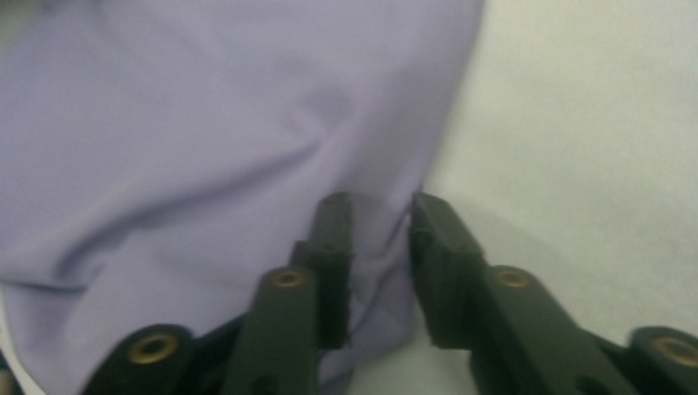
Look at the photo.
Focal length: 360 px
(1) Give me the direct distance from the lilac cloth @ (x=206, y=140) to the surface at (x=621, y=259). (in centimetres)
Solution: 15.0
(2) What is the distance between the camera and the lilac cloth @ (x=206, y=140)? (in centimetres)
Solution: 14.2
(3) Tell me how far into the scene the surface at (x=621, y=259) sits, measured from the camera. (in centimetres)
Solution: 10.9
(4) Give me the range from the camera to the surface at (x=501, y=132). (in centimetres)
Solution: 12.9
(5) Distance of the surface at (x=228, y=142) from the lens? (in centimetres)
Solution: 13.6
